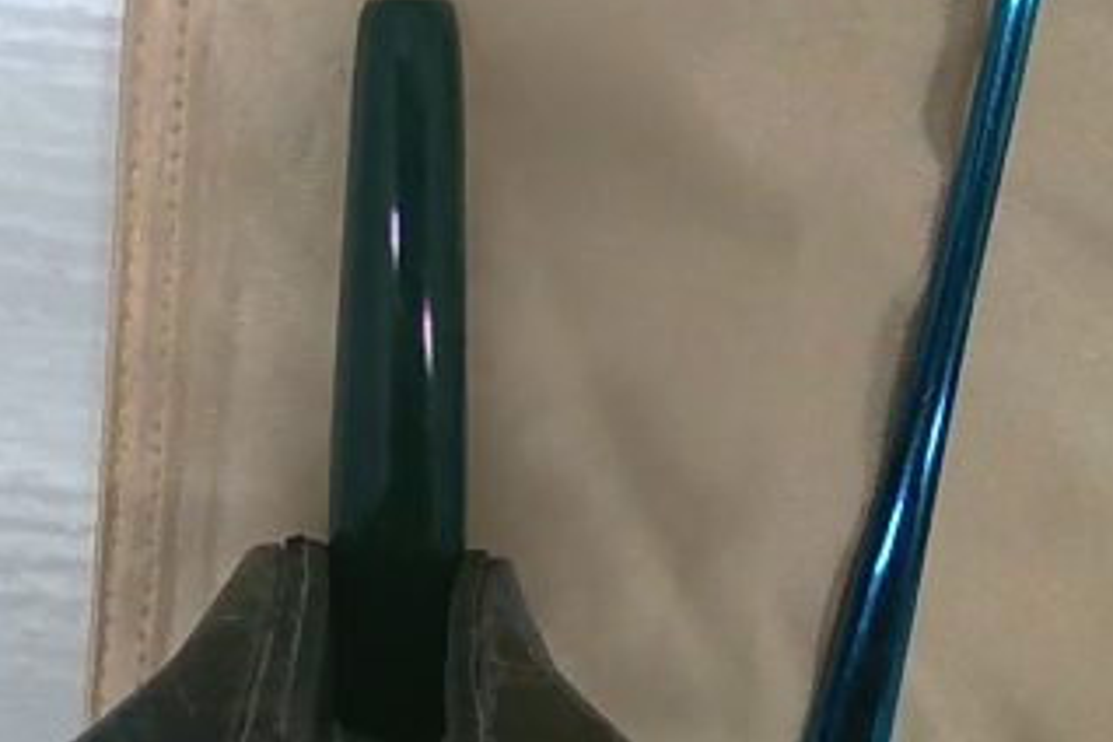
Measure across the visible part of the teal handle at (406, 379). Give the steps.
True span ≈ 1.3 cm
Opposite edges: (337, 379), (463, 379)
Span in pixels = 463 - 337 = 126 px
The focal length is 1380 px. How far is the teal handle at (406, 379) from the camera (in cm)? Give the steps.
Depth = focal length × true span / span in pixels = 1380 × 1.3 / 126 = 14.2 cm
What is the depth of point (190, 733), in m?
0.091
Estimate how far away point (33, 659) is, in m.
0.161
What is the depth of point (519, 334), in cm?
15.3
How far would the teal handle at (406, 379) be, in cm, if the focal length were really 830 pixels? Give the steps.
Depth = focal length × true span / span in pixels = 830 × 1.3 / 126 = 8.6 cm
